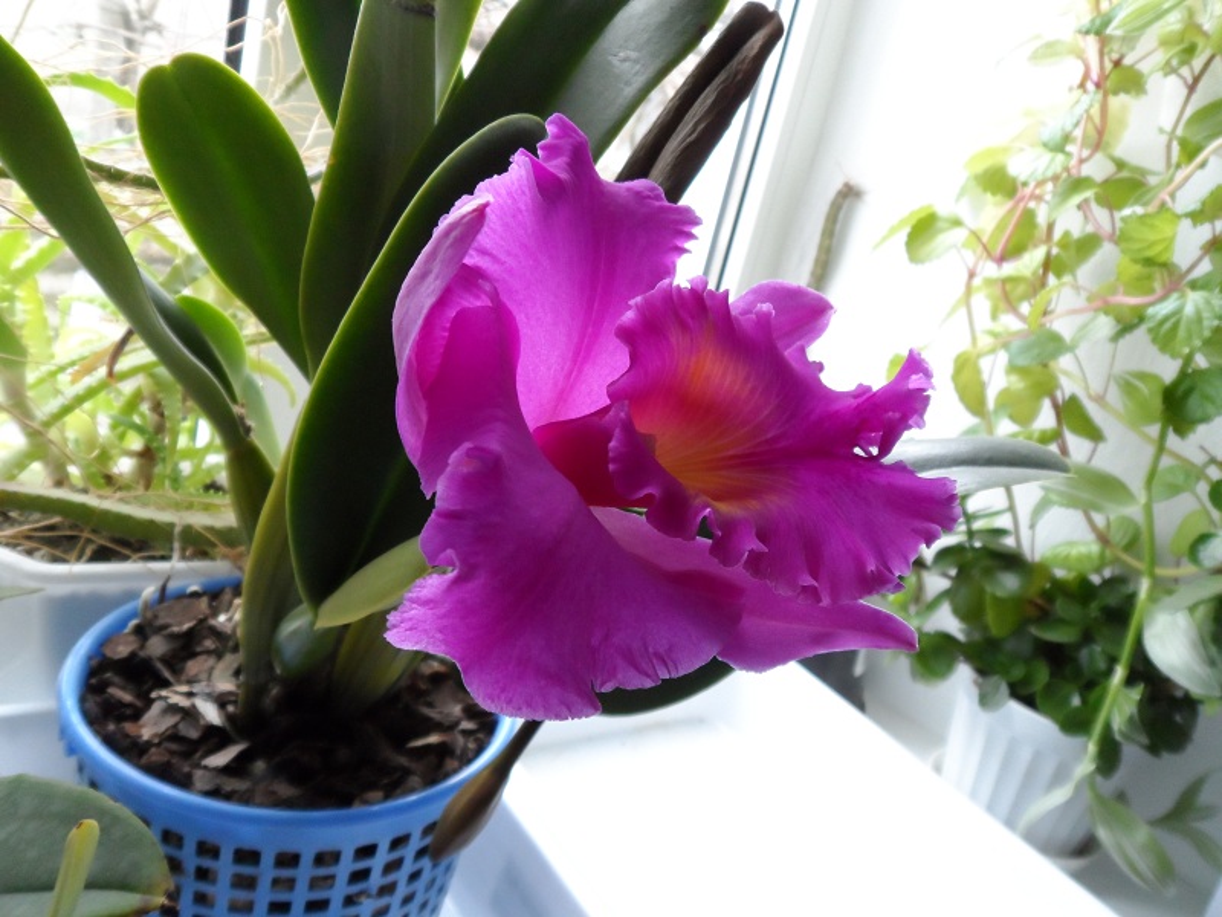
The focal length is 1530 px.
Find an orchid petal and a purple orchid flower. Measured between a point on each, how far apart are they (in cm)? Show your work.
Orchid petal: at (547, 541), depth ≈ 32.9 cm
Purple orchid flower: at (636, 451), depth ≈ 34.7 cm
Difference across the image ≈ 2.7 cm
Depth difference = 34.7 − 32.9 = 1.8 cm
Distance = √(difference across the image² + depth difference²) = √(2.7² + 1.8²) = 3.2 cm
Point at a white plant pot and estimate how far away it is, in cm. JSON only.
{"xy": [1016, 769], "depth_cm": 82.9}
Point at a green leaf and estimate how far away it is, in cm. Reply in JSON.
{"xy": [370, 396], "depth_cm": 42.6}
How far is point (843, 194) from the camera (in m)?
0.987
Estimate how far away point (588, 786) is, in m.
0.765
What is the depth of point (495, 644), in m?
0.325
